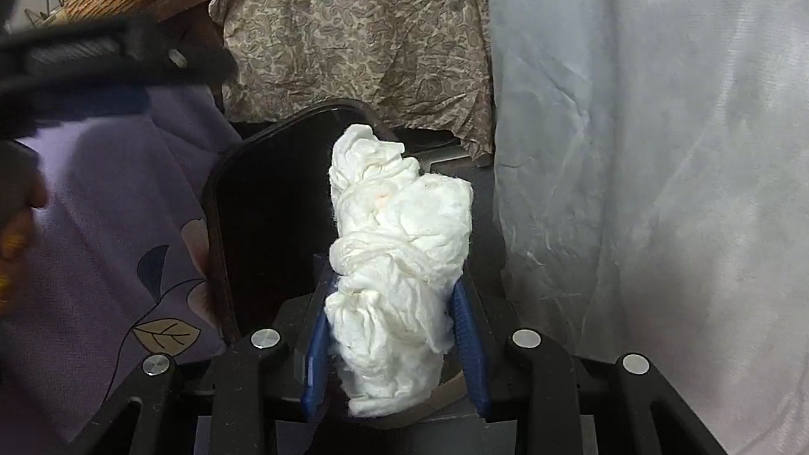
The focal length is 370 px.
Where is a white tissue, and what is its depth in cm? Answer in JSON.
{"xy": [399, 254], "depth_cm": 10.0}
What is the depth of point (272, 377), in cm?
6.7
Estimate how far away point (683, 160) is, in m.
0.13
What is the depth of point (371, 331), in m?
0.08
